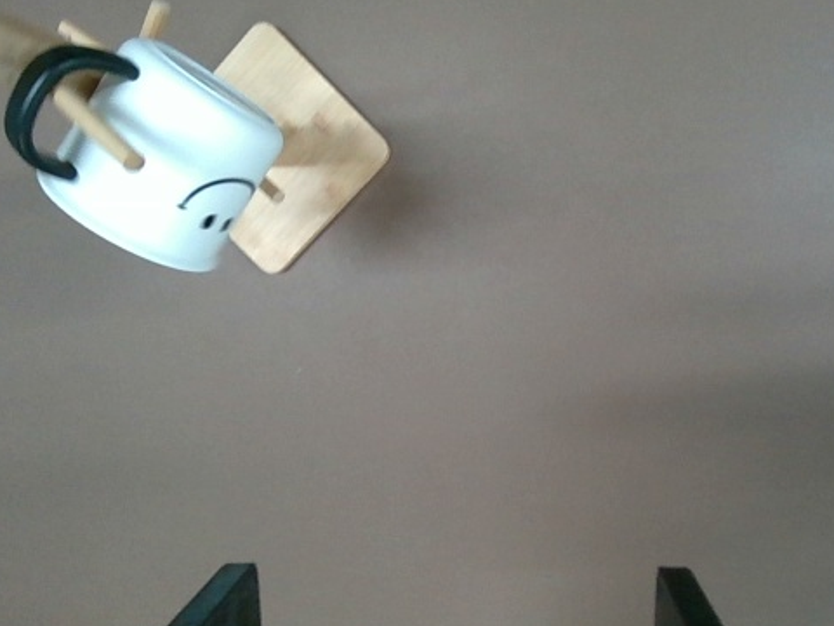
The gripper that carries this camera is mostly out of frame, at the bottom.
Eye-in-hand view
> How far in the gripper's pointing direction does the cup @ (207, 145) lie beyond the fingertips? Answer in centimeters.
approximately 17.6 cm
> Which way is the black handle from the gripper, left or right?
left
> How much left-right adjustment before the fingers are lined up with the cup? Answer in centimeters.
left 13.3 cm
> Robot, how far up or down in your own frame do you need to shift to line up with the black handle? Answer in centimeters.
up 17.7 cm
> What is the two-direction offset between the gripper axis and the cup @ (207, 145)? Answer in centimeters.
left 13.3 cm / up 14.6 cm
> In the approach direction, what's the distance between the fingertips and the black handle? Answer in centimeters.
approximately 14.7 cm
